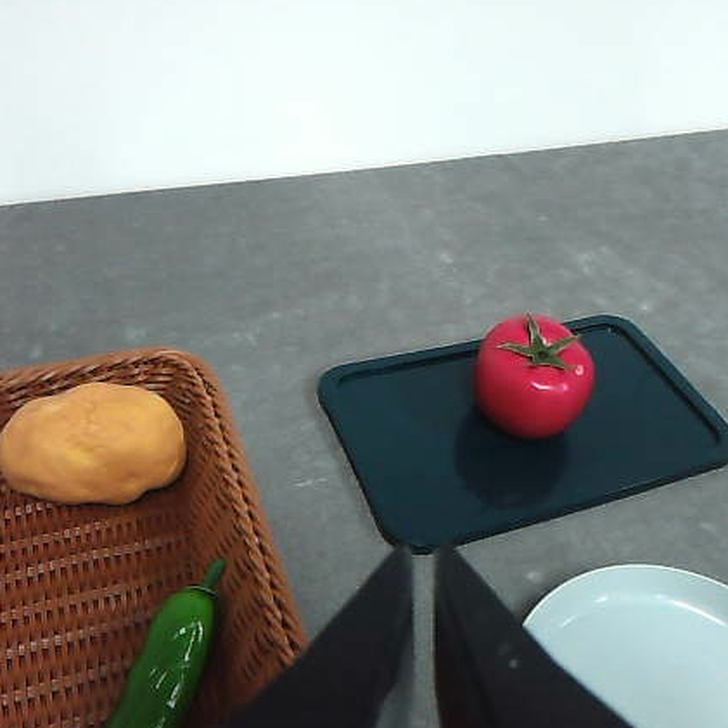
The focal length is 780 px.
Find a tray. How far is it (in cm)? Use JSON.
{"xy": [429, 466], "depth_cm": 50.6}
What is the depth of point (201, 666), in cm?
36.1
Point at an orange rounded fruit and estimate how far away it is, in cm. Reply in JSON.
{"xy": [92, 443], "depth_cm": 40.5}
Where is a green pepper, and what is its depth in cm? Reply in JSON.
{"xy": [156, 692], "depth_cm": 34.3}
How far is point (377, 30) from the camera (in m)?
0.72
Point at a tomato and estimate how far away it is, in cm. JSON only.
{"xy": [533, 377], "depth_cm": 49.7}
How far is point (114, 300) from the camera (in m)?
0.60
